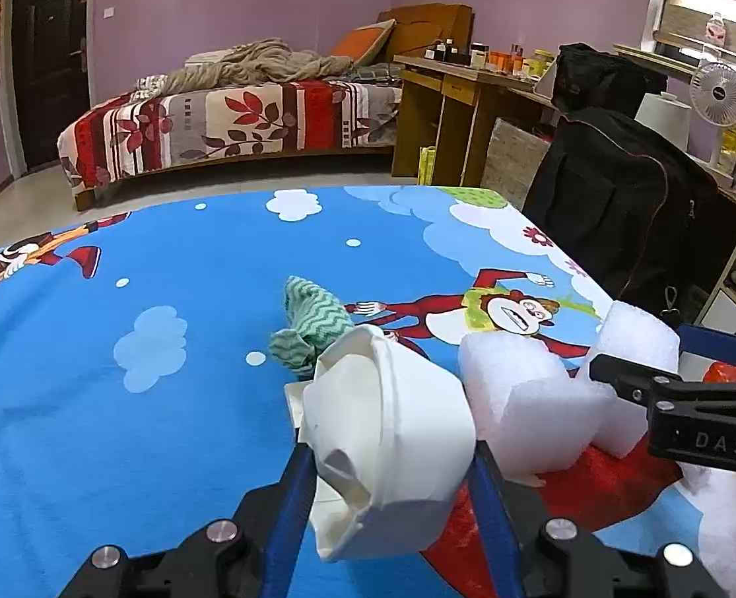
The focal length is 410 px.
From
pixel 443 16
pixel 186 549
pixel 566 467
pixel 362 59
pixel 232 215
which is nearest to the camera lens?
pixel 186 549

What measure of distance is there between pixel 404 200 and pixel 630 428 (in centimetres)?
34.5

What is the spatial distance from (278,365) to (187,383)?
5.7 centimetres

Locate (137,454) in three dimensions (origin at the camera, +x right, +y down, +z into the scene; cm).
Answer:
(-12.4, 7.8, 18.0)

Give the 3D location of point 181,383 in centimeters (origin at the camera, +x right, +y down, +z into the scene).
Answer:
(-11.3, 4.8, 22.2)

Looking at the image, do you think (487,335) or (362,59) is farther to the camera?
(362,59)

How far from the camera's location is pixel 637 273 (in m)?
0.709

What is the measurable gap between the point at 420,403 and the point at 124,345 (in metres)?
0.232

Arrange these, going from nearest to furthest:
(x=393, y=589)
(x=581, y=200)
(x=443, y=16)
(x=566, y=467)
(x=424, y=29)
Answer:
(x=393, y=589), (x=566, y=467), (x=581, y=200), (x=443, y=16), (x=424, y=29)

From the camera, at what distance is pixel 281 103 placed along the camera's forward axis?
1918 millimetres

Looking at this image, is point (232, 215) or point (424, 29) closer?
point (232, 215)

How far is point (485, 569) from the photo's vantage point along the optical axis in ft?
0.472

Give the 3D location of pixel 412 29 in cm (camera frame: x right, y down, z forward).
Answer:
(26.4, -185.7, 232.3)

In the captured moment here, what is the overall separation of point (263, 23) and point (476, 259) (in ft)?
11.344

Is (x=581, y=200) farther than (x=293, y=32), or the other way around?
(x=293, y=32)

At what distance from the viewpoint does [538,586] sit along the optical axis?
5.5 centimetres

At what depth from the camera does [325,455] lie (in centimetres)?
10.4

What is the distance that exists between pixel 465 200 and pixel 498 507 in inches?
17.17

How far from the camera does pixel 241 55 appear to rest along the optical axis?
8.074 ft

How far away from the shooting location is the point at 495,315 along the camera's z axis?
0.965 ft

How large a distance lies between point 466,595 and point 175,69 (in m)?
3.761

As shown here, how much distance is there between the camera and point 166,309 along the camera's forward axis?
0.911 feet

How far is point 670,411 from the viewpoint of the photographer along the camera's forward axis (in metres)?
0.112
